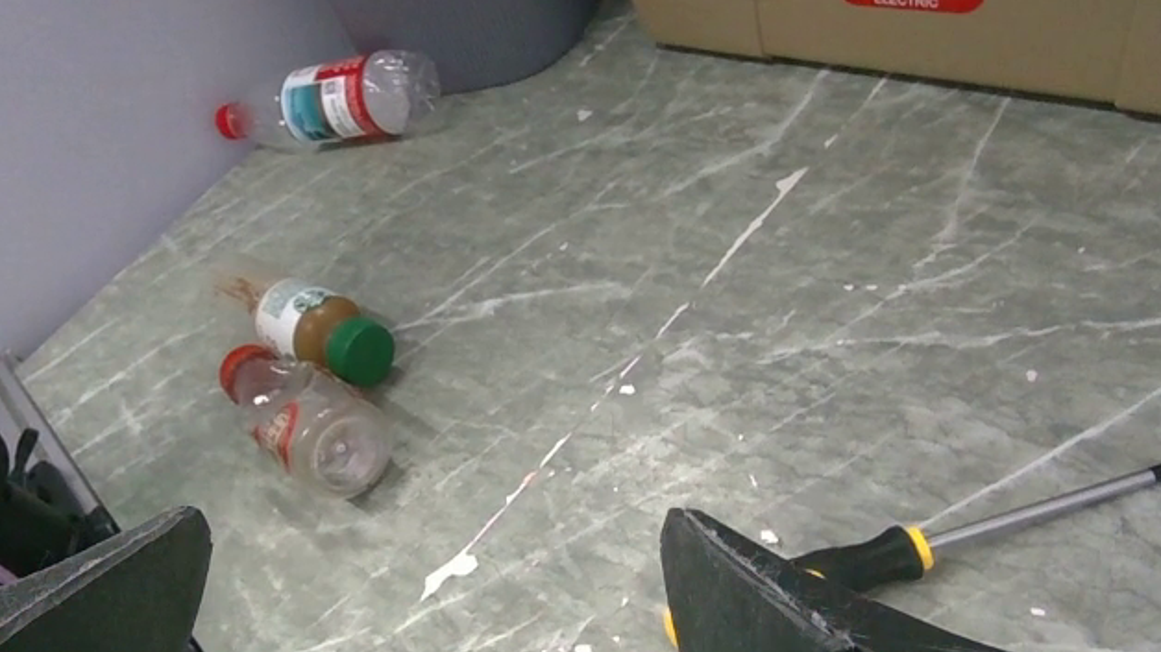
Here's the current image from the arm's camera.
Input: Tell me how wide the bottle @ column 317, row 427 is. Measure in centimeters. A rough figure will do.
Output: 5 cm
